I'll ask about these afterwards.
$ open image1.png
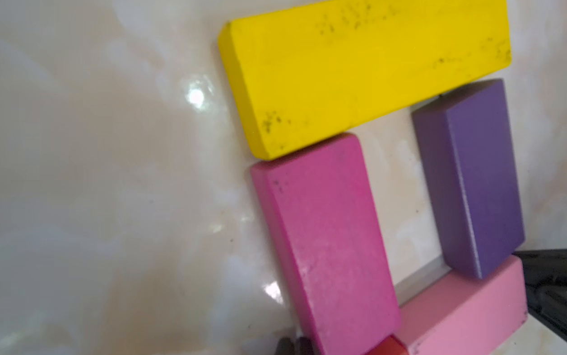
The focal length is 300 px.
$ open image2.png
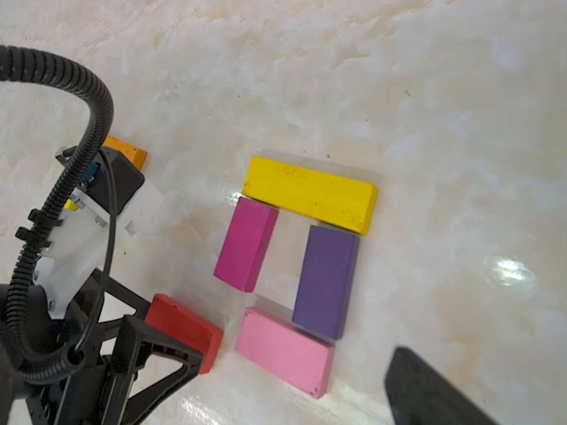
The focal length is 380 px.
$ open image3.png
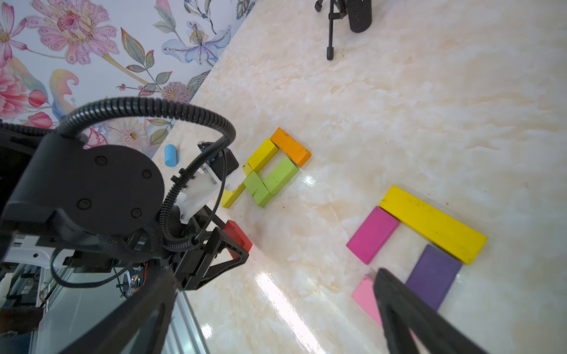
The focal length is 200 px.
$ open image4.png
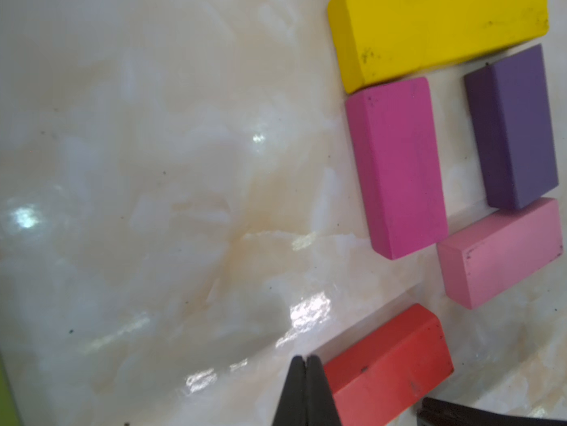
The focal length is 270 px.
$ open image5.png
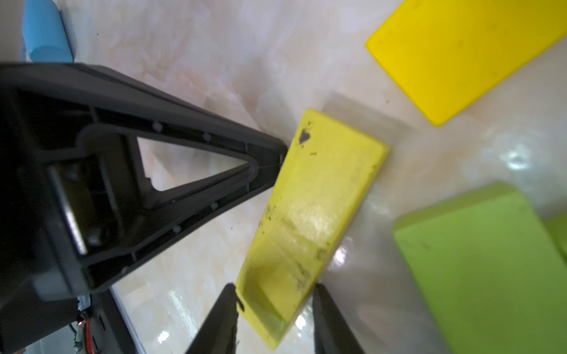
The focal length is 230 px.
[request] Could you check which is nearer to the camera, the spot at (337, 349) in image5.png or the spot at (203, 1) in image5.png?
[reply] I'd say the spot at (337, 349) in image5.png.
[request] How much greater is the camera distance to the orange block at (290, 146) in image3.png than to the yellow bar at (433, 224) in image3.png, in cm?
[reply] 14.0 cm.
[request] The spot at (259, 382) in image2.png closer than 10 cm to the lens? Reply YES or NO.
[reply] NO.
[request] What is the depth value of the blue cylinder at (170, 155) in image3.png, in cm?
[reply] Roughly 54.7 cm.
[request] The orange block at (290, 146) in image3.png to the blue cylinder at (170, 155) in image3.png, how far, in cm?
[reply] Around 37.4 cm.
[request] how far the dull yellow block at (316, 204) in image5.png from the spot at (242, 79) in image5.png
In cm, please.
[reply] approx 6.7 cm
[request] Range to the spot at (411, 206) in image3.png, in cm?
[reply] 22.6 cm.
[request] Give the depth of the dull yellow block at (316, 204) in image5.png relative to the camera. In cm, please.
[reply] 7.7 cm.
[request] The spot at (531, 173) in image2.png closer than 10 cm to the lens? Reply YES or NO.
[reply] NO.
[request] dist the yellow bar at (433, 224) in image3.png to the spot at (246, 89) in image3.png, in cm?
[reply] Close to 46.5 cm.
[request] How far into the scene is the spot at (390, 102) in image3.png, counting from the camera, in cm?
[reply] I'd say 30.1 cm.
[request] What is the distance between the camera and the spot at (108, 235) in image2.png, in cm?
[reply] It's 19.1 cm away.
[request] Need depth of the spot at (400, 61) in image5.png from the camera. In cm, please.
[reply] Roughly 6.1 cm.
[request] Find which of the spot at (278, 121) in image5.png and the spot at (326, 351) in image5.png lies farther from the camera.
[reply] Farther: the spot at (278, 121) in image5.png
